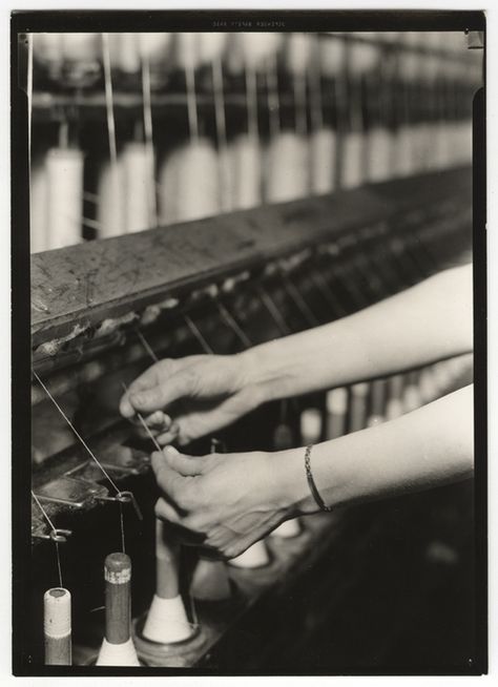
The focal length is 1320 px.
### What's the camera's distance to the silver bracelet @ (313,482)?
around 44.4 in

